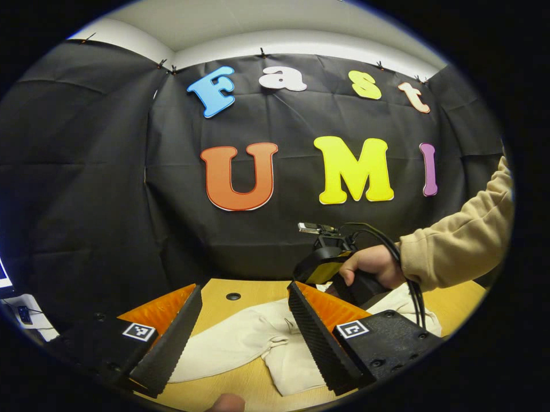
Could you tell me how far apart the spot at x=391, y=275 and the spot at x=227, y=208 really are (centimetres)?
Approximately 60.4 centimetres.

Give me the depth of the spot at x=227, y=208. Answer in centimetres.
Approximately 68.1 centimetres.

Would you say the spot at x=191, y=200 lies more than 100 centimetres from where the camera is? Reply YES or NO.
NO.

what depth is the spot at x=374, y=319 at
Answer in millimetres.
Approximately 68 millimetres.

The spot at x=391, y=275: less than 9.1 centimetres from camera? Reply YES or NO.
NO.

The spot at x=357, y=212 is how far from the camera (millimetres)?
Approximately 672 millimetres.

